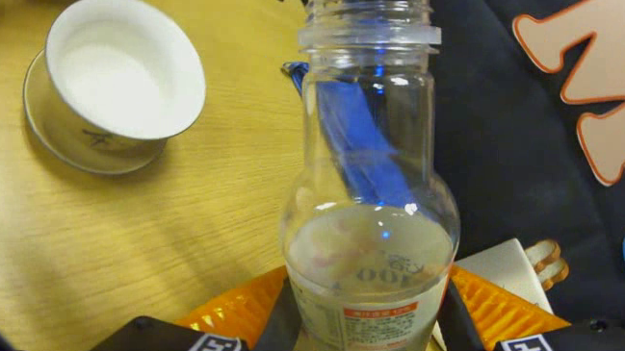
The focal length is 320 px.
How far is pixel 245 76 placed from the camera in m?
0.347

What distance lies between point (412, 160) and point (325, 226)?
1.30 inches

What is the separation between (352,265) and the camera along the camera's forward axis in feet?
0.269

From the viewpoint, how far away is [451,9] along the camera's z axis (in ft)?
1.481

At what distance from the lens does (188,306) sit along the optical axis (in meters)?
0.152

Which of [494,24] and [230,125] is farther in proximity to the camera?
[494,24]

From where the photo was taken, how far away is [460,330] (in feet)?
0.288

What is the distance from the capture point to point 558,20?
0.343 m

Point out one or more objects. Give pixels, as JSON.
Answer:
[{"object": "water bottle", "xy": [368, 185]}, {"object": "teacup", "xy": [114, 79]}]

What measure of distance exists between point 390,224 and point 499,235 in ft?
1.653

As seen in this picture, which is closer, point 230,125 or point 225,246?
point 225,246

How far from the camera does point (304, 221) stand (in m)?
0.092

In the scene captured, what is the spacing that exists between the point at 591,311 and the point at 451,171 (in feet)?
1.528

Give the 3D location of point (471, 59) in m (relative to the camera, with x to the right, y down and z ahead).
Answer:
(0.277, -0.231, 0.451)

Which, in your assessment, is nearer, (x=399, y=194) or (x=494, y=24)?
(x=399, y=194)

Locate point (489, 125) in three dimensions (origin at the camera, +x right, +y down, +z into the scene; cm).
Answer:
(30.0, -9.2, 45.2)

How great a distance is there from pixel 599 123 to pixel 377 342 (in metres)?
0.539

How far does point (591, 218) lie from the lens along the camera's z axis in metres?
0.363
